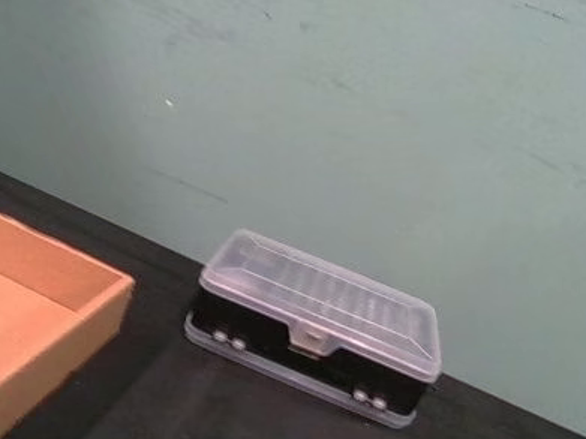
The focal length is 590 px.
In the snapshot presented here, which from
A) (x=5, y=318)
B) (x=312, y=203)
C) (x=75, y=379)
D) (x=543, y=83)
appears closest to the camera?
(x=75, y=379)

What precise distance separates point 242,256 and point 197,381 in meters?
0.093

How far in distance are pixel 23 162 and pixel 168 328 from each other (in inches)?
21.55

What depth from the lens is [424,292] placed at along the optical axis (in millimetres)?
719

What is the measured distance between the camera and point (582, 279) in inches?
26.40

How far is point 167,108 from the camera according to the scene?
732 millimetres

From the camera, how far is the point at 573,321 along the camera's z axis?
68.5cm

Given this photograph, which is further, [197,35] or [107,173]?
[107,173]

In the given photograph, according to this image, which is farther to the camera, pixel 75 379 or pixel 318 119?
pixel 318 119

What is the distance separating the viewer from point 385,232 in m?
0.710

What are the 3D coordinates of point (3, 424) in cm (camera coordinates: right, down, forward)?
(-12.9, 9.2, 24.5)

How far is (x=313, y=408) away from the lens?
35.9cm

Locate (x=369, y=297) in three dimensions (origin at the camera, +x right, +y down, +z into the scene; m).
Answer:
(0.052, 0.054, 0.414)

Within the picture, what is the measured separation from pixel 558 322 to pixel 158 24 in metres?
0.575

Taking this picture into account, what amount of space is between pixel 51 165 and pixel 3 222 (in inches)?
18.88

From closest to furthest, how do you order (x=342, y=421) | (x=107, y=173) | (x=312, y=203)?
(x=342, y=421) < (x=312, y=203) < (x=107, y=173)

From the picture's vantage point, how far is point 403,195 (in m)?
0.692

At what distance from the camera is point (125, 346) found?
1.124ft

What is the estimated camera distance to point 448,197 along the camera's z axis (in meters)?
0.681

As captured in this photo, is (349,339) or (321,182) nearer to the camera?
(349,339)

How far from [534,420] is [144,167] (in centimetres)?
53.4

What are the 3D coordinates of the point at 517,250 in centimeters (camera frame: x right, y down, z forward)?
(24.6, 3.6, 67.9)

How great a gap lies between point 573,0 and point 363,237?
31.3cm
